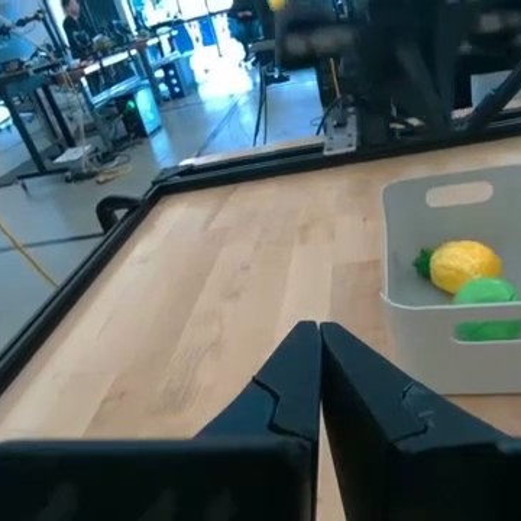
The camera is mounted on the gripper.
1. If you covered the half of the photo that doesn't show the green toy ball near (485, 290), which half would stay visible, left or right?
(A) right
(B) left
A
2. Turning the camera which way, left or right, would fail to move the green toy ball near (485, 290) toward the centre of the frame?
(A) left
(B) right
A
